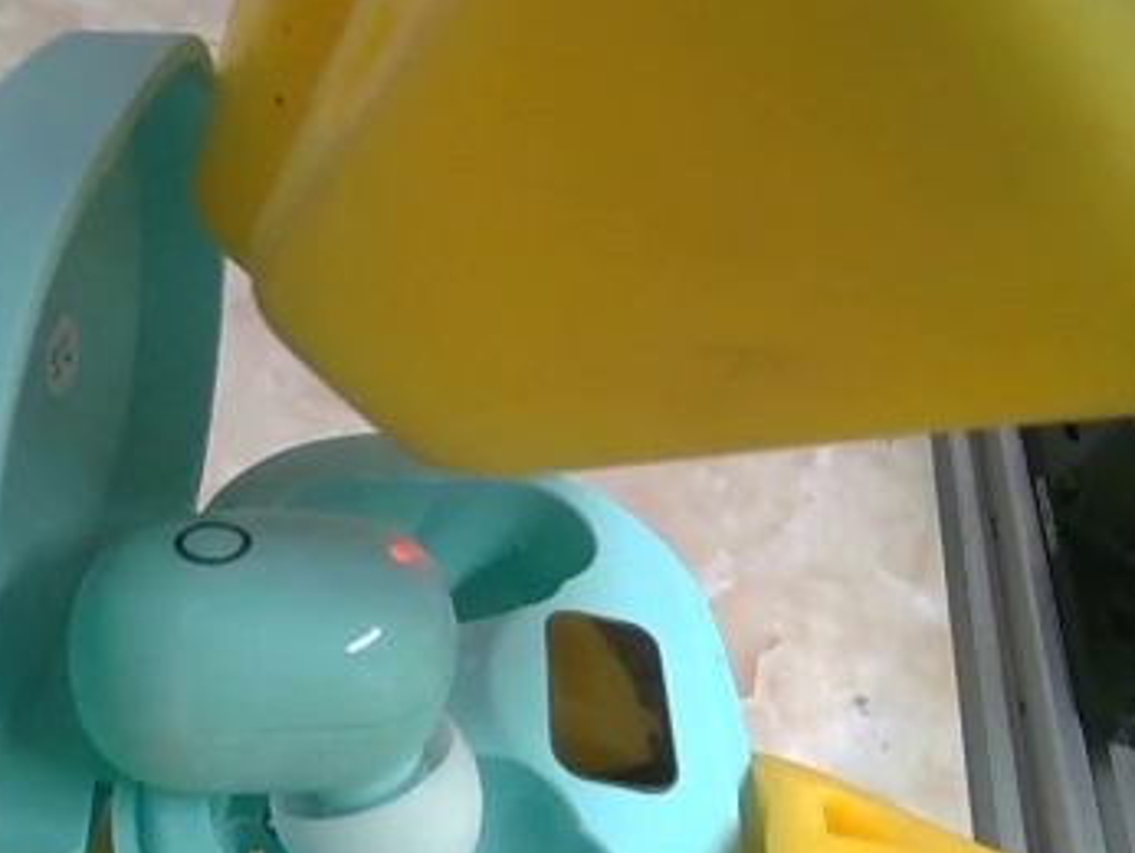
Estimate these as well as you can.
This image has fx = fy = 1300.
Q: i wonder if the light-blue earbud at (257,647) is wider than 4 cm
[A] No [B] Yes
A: A
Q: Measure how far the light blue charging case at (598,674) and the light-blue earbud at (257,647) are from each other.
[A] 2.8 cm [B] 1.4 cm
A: A
